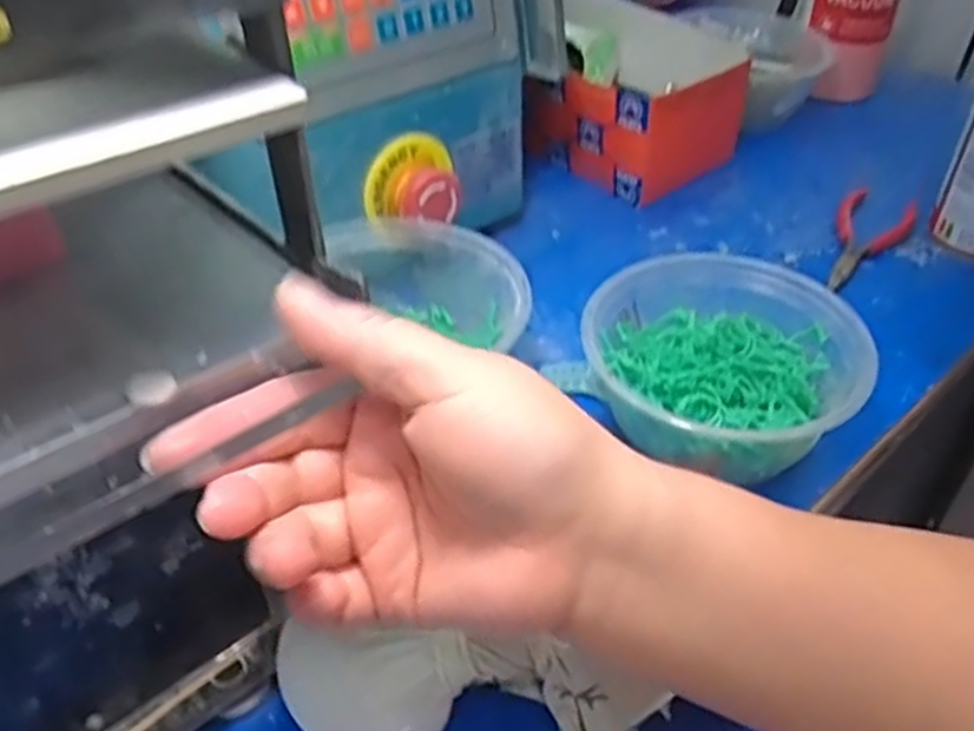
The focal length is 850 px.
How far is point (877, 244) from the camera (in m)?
0.570
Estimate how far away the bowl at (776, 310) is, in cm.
42.6
